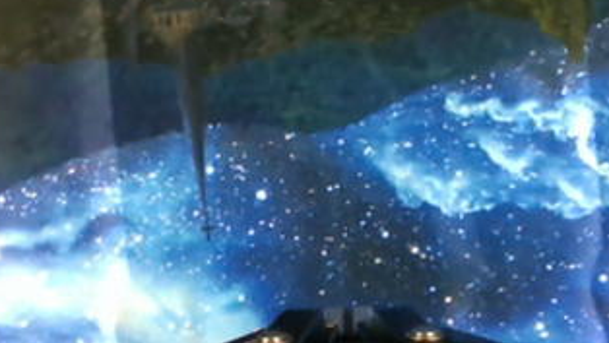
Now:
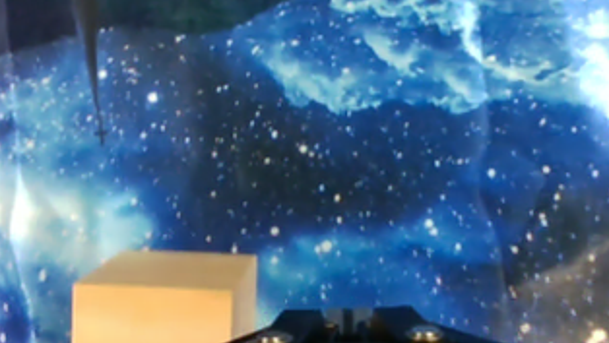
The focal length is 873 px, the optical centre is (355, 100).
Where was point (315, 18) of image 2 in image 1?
[428, 120]
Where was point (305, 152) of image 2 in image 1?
[417, 253]
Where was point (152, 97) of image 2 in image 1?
[260, 194]
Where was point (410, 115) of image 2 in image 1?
[522, 218]
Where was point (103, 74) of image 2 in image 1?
[211, 170]
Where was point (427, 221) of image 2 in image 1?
[538, 324]
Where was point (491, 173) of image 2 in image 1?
[603, 278]
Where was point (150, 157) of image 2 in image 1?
[258, 254]
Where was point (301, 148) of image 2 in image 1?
[413, 249]
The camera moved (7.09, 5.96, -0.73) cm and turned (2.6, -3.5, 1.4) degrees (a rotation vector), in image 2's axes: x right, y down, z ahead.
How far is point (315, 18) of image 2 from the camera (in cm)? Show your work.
Same point in image 1: (428, 120)
Lens distortion: small
Corrected for the turn = (428, 120) rotated by (-2.6, 3.5, -1.4) degrees = (483, 158)
Disparity in x = 483 - 315 = 168 px
Pixels from centre = 483 - 355 = 128 px
Depth = (focal length · move right - pixels from centre · move ahead) / disparity = (873 · 7.09 - 128 · (-0.73)) / 168 = (6189.57 - (-93.44)) / 168 = 6283.01 / 168 = 37.4 cm
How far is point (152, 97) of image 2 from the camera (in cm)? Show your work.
Same point in image 1: (260, 194)
Lens distortion: small
Corrected for the turn = (260, 194) rotated by (-2.6, 3.5, -1.4) degrees = (316, 235)
Disparity in x = 316 - 152 = 164 px
Pixels from centre = 316 - 355 = -39 px
Depth = (focal length · move right - pixels from centre · move ahead) / disparity = (873 · 7.09 - (-39) · (-0.73)) / 164 = (6189.57 - 28.47) / 164 = 6161.1 / 164 = 37.6 cm
